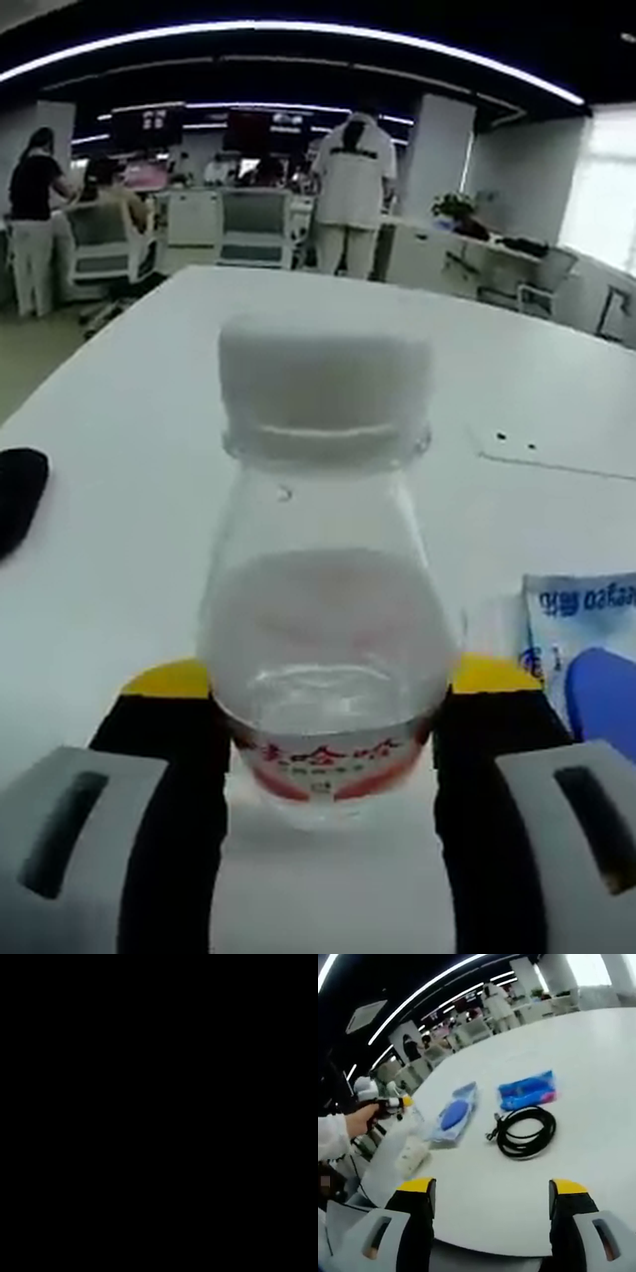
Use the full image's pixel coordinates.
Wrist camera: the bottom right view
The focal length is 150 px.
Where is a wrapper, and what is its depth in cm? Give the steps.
Location: (527, 1090)
Opposite edges: (500, 1100), (555, 1084)
Size in pixels = √((555 - 500)² + (1100 - 1084)²) = 57 px
Real size ≈ 13.3 cm
Distance = focal length · real size / size in pixels = 150 · 13.3 / 57 = 35.0 cm
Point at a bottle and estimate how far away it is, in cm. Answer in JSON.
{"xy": [412, 1147], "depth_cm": 30.1}
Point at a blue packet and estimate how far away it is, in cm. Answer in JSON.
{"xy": [454, 1115], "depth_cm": 40.1}
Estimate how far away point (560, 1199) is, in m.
0.07
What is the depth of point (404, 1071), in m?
3.67
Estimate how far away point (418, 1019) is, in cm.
437.9
